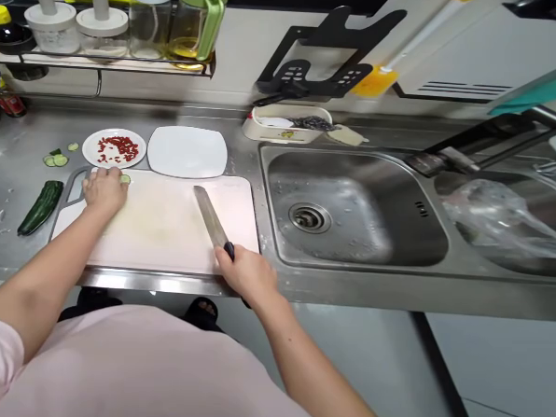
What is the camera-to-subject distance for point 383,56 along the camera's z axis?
2.031ft

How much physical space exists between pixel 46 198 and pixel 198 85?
0.490m

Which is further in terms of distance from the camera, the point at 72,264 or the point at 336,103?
the point at 336,103

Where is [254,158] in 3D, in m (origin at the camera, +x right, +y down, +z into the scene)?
(-0.045, -0.154, 0.746)

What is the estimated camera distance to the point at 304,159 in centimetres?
88.5

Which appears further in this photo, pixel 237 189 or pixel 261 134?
pixel 261 134

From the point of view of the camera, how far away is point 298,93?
2.007ft

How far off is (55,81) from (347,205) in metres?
0.901

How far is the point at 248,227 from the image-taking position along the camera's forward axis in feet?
2.134

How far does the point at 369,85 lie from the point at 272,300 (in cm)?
56.4

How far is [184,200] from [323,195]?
0.508m

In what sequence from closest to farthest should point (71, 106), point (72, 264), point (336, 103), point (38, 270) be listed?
point (38, 270) → point (72, 264) → point (71, 106) → point (336, 103)

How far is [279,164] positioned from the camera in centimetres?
84.9

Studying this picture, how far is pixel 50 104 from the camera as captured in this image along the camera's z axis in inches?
22.10

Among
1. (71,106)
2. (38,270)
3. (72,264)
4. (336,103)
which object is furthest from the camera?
(336,103)

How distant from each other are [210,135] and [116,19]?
0.383 m

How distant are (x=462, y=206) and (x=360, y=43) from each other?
61.8 cm

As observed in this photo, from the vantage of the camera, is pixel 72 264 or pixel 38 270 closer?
pixel 38 270

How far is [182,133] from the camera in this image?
2.121 feet

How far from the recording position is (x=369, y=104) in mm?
814

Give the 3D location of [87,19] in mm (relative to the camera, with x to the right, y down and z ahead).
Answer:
(-239, -349, 298)

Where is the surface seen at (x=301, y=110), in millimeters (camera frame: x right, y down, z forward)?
(65, -306, 751)

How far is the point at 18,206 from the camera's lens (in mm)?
473
